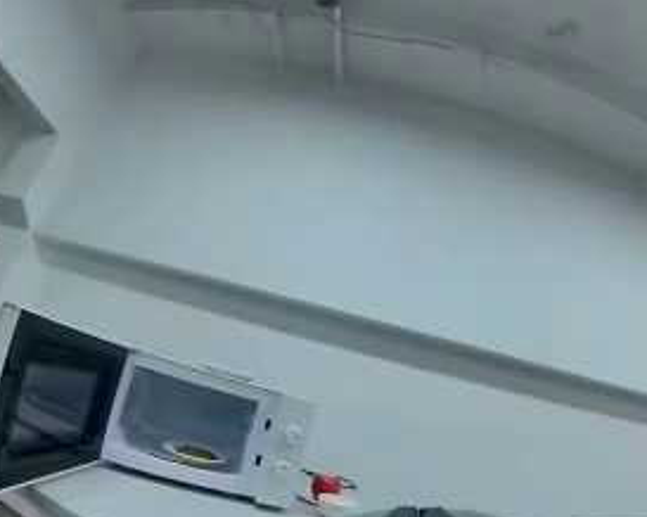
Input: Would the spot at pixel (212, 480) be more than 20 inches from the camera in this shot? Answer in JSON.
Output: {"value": true}
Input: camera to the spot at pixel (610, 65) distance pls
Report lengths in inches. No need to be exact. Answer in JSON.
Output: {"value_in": 67}
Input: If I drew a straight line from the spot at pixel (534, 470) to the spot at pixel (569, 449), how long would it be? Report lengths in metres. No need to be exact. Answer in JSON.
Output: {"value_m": 0.25}
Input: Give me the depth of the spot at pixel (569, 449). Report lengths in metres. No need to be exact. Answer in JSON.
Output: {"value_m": 1.43}
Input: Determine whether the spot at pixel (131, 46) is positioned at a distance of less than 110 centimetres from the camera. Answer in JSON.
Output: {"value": false}
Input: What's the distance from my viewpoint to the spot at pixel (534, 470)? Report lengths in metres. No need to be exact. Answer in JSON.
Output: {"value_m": 1.42}
